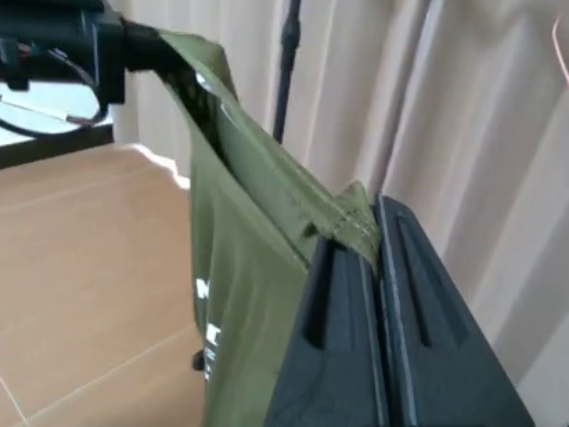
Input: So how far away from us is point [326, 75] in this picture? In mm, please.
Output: 941
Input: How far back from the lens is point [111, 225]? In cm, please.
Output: 152.9
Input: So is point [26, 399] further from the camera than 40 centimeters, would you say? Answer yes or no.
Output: Yes
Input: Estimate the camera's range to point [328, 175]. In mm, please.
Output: 1061
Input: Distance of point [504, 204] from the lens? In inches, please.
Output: 32.1
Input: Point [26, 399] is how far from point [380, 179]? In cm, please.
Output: 91.9
